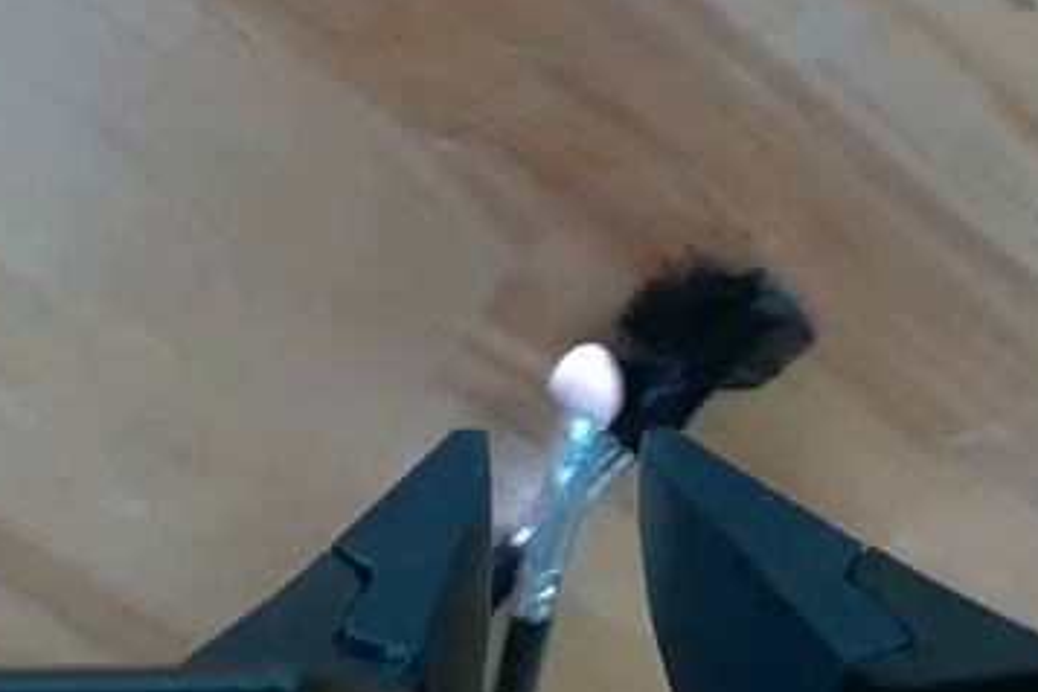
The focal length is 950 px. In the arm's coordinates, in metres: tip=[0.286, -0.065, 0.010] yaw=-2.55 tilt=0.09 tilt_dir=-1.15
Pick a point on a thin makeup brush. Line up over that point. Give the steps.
Thin makeup brush: at (565, 446)
Where the gripper would land: (560, 395)
Gap right in the image ≈ 0.001 m
Gap up in the image ≈ -0.009 m
Image right, in the arm's axes = (cos(yaw), sin(yaw)) = (cos(-2.55), sin(-2.55)) = (-0.830, -0.558)
Image up, in the arm's axes = (-sin(yaw), cos(yaw)) = (0.558, -0.830)
Move = gap right × image right + gap up × image up = 0.001 × (-0.830, -0.558) + (-0.009) × (0.558, -0.830) = (-0.006, 0.007) m
Goal = tip + move = (0.286, -0.065) + (-0.006, 0.007) = (0.280, -0.058) m
Distance to move = √((-0.006)² + 0.007²) = 0.009 m
Lined up already (within 0.02 m)? 0.009 < 0.02, so yes
